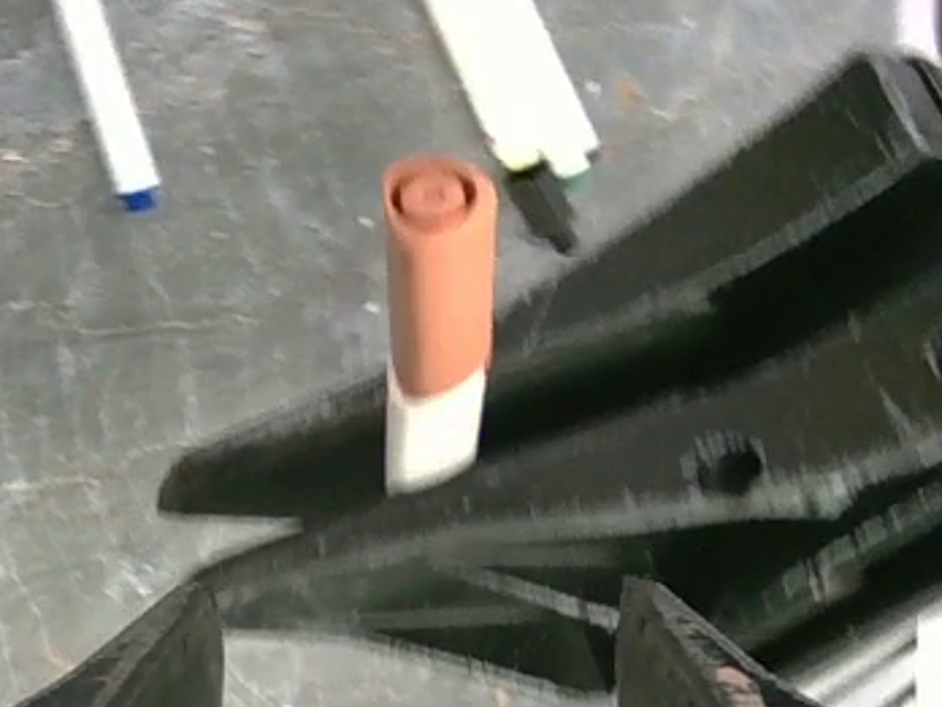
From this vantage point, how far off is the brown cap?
123 mm from the camera.

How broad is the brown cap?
About 12 mm, judging by the image.

